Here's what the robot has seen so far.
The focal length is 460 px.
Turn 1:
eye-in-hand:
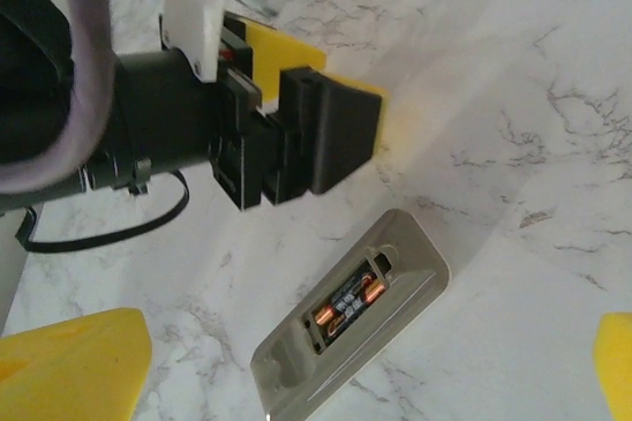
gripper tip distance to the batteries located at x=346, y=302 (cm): 14
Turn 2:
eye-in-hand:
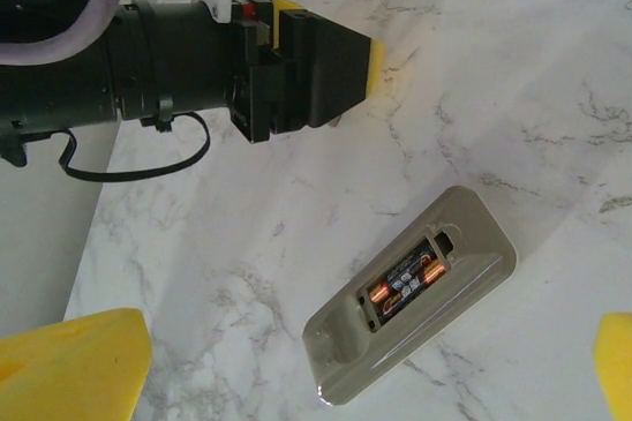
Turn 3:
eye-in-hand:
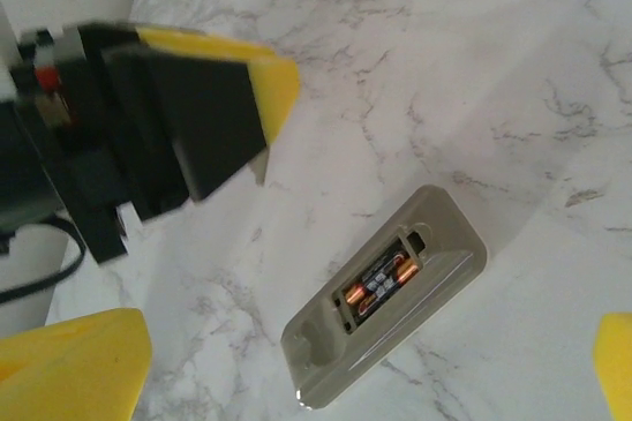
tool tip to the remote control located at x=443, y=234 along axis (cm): 10
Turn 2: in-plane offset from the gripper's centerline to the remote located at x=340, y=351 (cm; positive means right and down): -2, +11
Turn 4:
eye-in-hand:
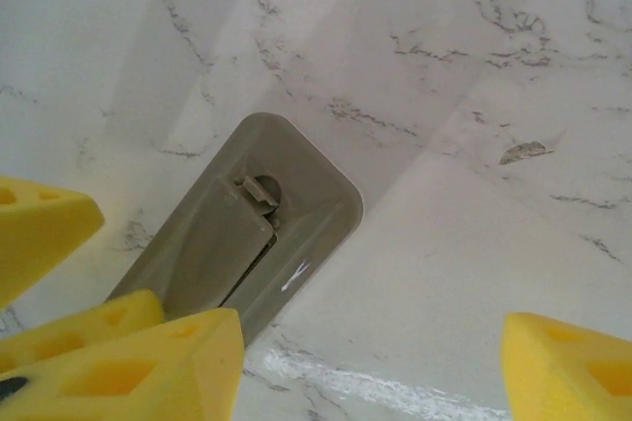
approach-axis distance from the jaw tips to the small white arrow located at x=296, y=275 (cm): 4
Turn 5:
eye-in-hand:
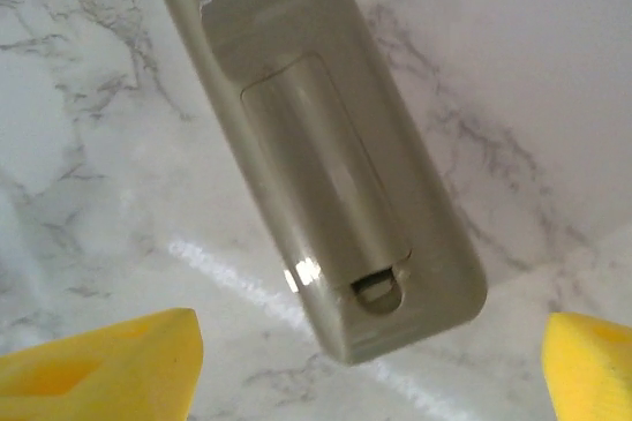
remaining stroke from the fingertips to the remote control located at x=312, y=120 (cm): 4
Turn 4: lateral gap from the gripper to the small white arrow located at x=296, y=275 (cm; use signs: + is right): -2
